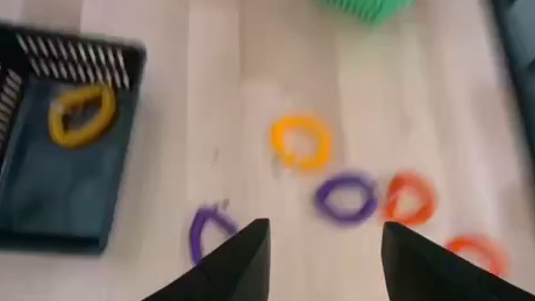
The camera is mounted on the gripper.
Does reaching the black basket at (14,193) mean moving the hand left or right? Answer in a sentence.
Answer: With the gripper as reference, the black basket at (14,193) sits to the left.
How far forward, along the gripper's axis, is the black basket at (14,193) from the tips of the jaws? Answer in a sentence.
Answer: Looking down the gripper's axis, the fingertips are behind the black basket at (14,193) by 15.8cm.
